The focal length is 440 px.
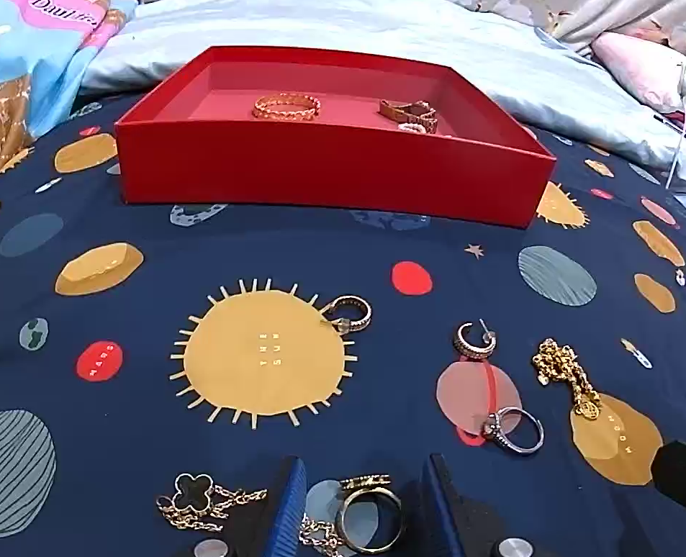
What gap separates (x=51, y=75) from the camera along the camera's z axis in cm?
34.1

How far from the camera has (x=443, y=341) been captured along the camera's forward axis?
0.582 feet

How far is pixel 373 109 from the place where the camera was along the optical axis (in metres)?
0.397

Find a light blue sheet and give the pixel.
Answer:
(432, 28)

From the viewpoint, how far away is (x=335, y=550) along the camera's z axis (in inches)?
4.23

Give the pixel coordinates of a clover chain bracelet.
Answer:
(202, 501)

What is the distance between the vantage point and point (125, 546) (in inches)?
3.87

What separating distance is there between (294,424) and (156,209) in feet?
0.503

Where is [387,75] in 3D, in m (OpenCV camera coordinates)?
(0.042, -0.206, 0.412)

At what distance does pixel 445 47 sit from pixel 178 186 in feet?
1.845

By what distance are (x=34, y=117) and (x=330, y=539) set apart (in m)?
0.439

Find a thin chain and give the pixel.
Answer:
(325, 542)

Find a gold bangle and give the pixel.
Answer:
(286, 104)

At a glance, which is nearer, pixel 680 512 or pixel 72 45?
pixel 680 512

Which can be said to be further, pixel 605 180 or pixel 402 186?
pixel 605 180

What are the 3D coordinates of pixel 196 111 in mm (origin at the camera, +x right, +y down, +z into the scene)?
(-126, -149, 354)

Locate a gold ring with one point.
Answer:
[370, 519]

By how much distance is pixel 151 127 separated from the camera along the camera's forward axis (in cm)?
20.2

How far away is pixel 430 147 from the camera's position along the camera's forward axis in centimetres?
22.0

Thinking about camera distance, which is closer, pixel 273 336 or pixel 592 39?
pixel 273 336

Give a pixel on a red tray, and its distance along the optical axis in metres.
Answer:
(331, 170), 0.227 metres

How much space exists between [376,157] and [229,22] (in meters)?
0.492

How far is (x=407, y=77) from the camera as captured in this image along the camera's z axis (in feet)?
1.355
